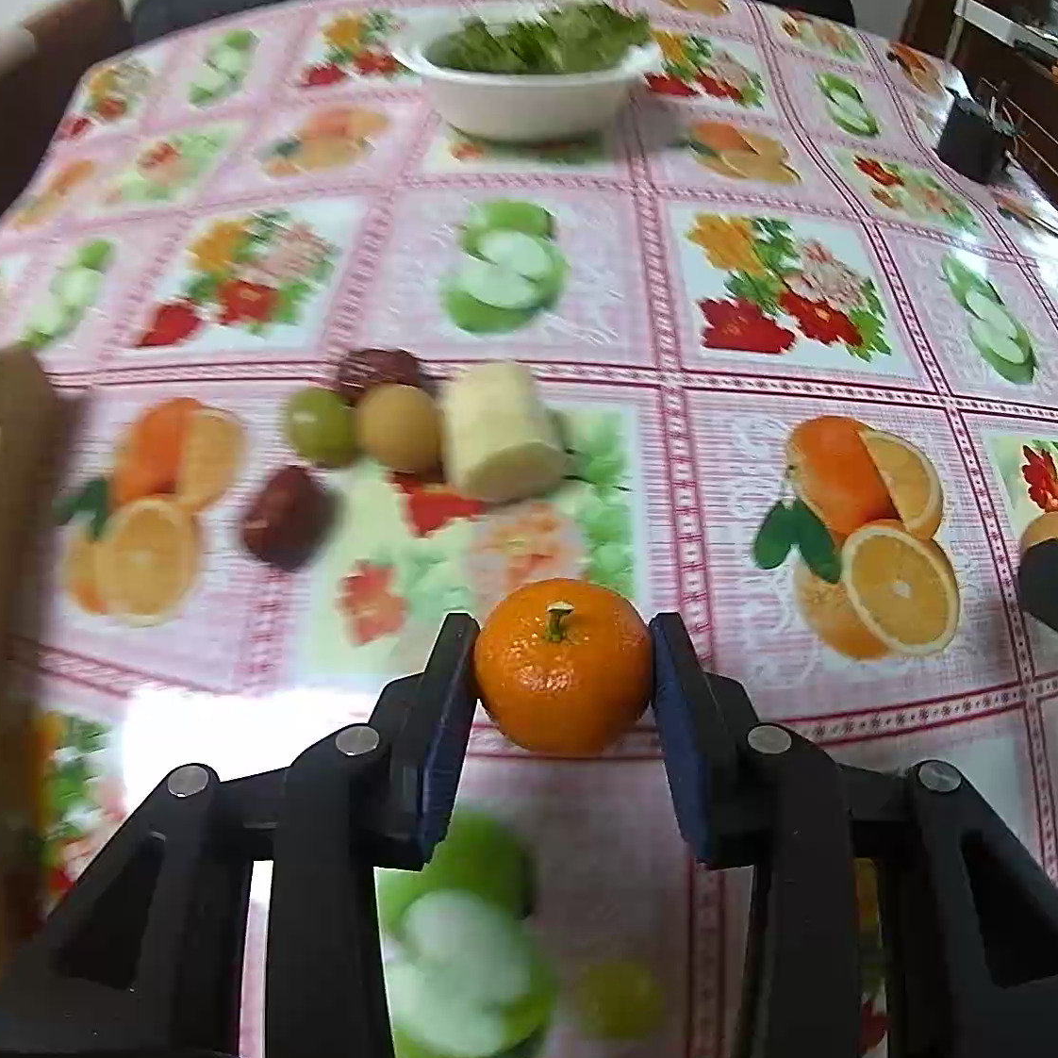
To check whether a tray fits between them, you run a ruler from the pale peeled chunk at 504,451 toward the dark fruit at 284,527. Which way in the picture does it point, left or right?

left

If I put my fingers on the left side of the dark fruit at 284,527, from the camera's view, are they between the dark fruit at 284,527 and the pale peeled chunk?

no

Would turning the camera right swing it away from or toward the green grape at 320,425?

away from

